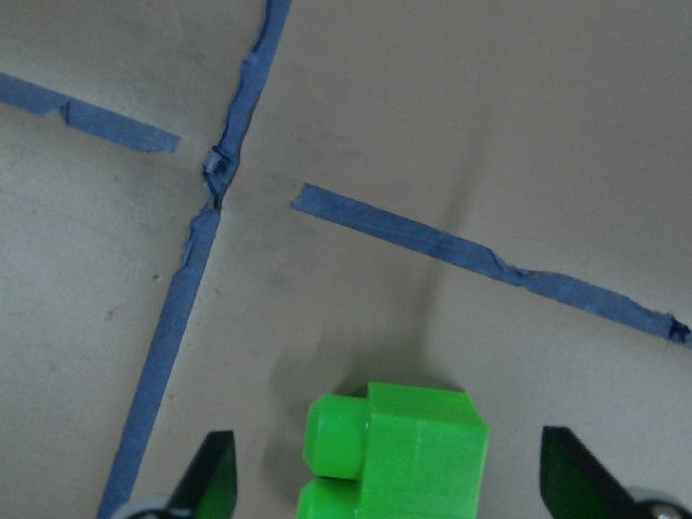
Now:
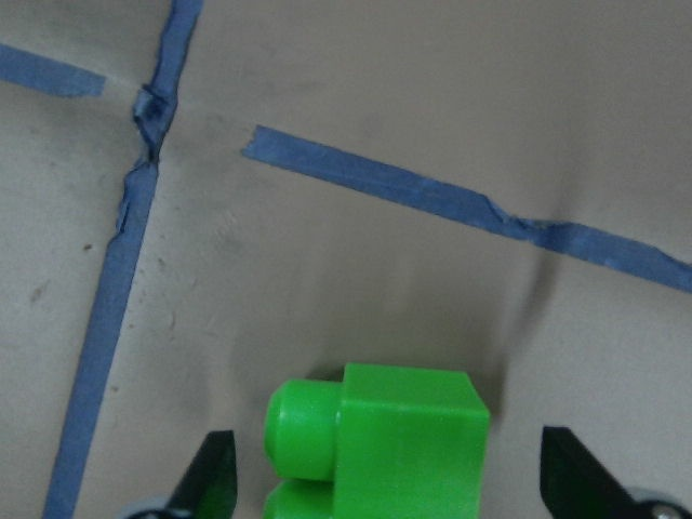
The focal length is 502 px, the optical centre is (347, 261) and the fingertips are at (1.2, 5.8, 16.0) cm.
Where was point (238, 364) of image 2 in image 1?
[278, 379]
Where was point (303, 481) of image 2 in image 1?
[332, 479]
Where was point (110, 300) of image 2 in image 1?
[172, 321]
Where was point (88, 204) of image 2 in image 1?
[158, 241]
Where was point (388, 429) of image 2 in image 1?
[408, 438]
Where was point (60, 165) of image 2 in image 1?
[136, 208]
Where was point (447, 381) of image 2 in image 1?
[455, 401]
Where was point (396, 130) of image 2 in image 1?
[419, 193]
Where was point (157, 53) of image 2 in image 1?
[225, 120]
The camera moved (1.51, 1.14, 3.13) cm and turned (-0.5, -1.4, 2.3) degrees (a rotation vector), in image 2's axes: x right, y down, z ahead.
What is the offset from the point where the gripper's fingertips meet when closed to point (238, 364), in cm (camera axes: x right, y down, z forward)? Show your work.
In image 1: (278, 379)
Lens distortion: small
Without the rotation = (278, 379) rotated by (0.5, 1.4, -2.3) degrees = (295, 376)
Shift in x = 295 - 238 = 57 px
Pixels from centre = 295 - 347 = -52 px
Depth = (focal length · move right - pixels from centre · move ahead) / shift = (502 · 1.51 - (-52) · 3.13) / 57 = (758.02 - (-162.76)) / 57 = 920.78 / 57 = 16.2 cm
Right of the camera = (x - centre x) · depth / focal length = (238 - 347) · 16.2 / 502 = -3.5 cm
Down from the camera = (y - centre y) · depth / focal length = (364 - 261) · 16.2 / 502 = 3.3 cm
Offset = (right, down, depth) - fingertips = (-3.5, 3.3, 16.2) - (1.2, 5.8, 16.0) = (-4.7, -2.5, 0.2) cm
Is that point where the fingertips would close? no
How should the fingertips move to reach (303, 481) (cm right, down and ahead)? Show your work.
In image 1: (332, 479)
Lens distortion: small
Without the rotation = (332, 479) rotated by (0.5, 1.4, -2.3) degrees = (353, 474)
Shift in x = 353 - 303 = 50 px
Pixels from centre = 353 - 347 = 6 px
Depth = (focal length · move right - pixels from centre · move ahead) / shift = (502 · 1.51 - 6 · 3.13) / 50 = (758.02 - 18.78) / 50 = 739.24 / 50 = 14.8 cm
Right of the camera = (x - centre x) · depth / focal length = (303 - 347) · 14.8 / 502 = -1.3 cm
Down from the camera = (y - centre y) · depth / focal length = (481 - 261) · 14.8 / 502 = 6.5 cm
Offset = (right, down, depth) - fingertips = (-1.3, 6.5, 14.8) - (1.2, 5.8, 16.0) = (-2.5, 0.7, -1.2) cm
Is that point where the fingertips would close? maybe
